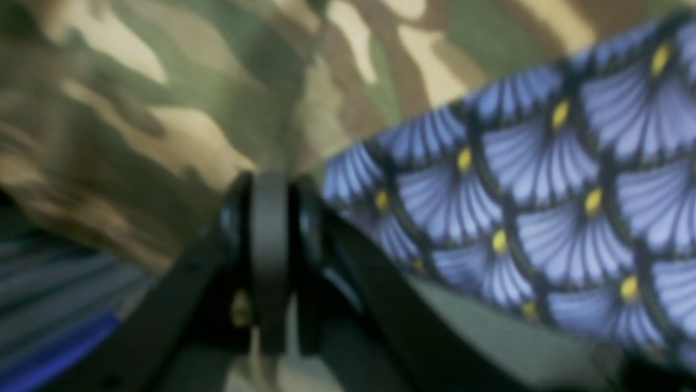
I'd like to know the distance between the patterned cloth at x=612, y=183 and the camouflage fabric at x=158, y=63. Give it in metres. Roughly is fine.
0.15 metres

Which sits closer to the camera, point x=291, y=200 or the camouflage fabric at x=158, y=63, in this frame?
point x=291, y=200

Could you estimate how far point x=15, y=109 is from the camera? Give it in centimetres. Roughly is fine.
15 centimetres

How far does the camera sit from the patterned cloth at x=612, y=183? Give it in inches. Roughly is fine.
5 inches

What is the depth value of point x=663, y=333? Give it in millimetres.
144 millimetres

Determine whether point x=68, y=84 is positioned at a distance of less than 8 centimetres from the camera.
no

